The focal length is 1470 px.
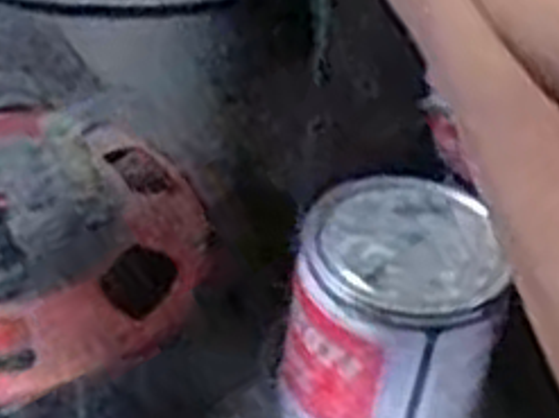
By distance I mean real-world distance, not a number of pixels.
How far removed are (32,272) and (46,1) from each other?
0.347 m

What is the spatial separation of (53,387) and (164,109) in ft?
0.992

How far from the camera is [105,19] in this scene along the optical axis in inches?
40.59

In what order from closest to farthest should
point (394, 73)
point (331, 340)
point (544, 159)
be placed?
point (544, 159)
point (331, 340)
point (394, 73)

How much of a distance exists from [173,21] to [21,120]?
21.3cm

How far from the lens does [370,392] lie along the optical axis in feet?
2.351

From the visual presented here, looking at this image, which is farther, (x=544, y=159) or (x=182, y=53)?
(x=182, y=53)

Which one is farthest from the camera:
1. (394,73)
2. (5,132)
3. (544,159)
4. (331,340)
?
(394,73)

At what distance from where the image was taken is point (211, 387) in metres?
0.748

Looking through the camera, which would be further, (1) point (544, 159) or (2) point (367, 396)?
(2) point (367, 396)

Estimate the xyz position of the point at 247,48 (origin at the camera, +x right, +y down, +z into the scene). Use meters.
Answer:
(-0.021, -0.108, 0.997)

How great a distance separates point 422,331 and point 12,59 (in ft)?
1.463

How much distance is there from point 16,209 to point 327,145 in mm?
235

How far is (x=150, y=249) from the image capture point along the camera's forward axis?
76.1 centimetres

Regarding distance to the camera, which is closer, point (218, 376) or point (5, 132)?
point (218, 376)

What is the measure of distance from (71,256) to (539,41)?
33.4 cm

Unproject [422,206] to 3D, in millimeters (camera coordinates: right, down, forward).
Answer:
(72, -1, 739)

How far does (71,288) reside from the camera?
0.731 m

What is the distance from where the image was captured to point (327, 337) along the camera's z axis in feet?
2.335

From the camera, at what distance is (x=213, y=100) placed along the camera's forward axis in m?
0.968

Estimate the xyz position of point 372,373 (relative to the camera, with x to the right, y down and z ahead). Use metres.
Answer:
(0.045, 0.080, 0.712)

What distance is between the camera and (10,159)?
78.9cm

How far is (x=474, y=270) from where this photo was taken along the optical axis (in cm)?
70.6
